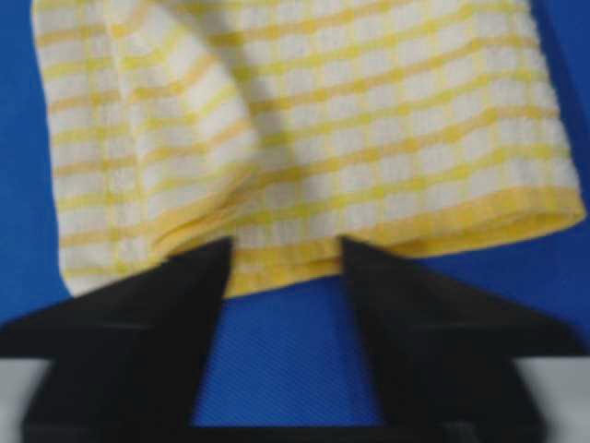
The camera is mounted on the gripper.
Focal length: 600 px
> If I'm looking through this camera, how far away is the spot at pixel (152,100)?
22.1 centimeters.
> Find the depth of the spot at pixel (352,34).
21.8 centimeters.
> Taking depth into account, what's the distance between the spot at pixel (152,100) and the spot at pixel (352,34)?
7.7 centimeters.
> How long would a straight line from the spot at pixel (408,144) to the spot at pixel (418,253) be?
3.7 centimeters.
> How far does the spot at pixel (555,28) lie from the point of view of this shot?
21.8 centimeters.
> Compute the norm of the vector from the spot at pixel (341,328) to the spot at pixel (396,99).
8.2 centimeters.
> How far into the scene is the spot at pixel (396,99), counting from the camera?
21.0 centimeters.
